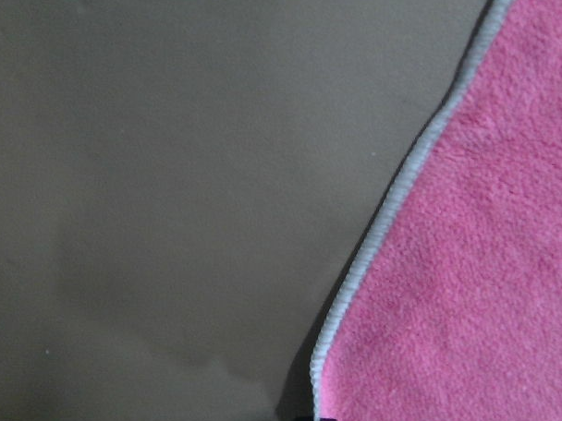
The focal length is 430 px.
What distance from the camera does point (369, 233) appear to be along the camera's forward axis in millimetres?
158

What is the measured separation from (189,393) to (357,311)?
73 mm

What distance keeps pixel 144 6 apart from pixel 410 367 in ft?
0.537

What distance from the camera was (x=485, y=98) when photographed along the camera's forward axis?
0.150 meters

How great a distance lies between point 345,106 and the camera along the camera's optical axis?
0.507 ft

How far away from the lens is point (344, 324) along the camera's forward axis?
0.517 feet

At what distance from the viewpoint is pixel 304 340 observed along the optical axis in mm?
164

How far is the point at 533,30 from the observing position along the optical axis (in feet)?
0.481

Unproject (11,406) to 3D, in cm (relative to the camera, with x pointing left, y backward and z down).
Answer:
(10.6, -16.9, 7.7)

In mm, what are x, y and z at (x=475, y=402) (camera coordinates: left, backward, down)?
(-74, -162, 74)

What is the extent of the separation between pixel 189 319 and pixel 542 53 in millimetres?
159

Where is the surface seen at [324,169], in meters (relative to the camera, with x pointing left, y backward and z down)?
(-0.016, -0.157, -0.015)

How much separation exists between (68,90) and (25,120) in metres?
0.020

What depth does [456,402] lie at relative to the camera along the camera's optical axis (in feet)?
0.532

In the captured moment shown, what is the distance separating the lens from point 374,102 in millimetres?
154

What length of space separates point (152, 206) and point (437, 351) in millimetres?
119

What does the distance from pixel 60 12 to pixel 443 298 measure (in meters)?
0.172

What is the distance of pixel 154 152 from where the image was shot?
15.8cm
